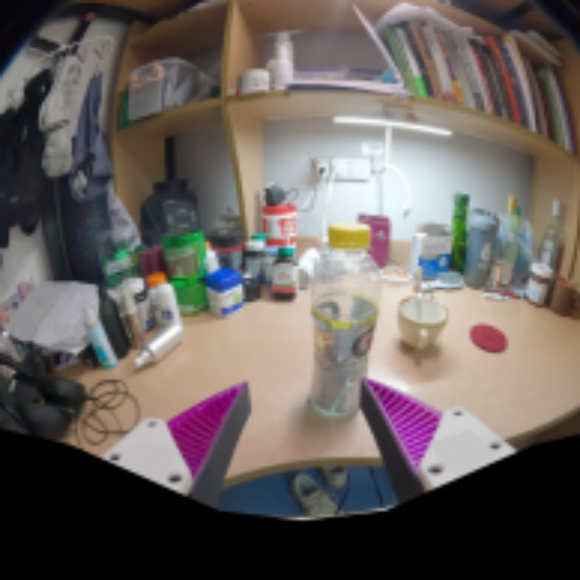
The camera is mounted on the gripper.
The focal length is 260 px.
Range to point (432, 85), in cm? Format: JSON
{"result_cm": 38.1}
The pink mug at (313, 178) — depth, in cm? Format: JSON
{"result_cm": null}
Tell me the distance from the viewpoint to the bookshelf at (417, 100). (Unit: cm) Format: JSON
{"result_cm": 38.4}
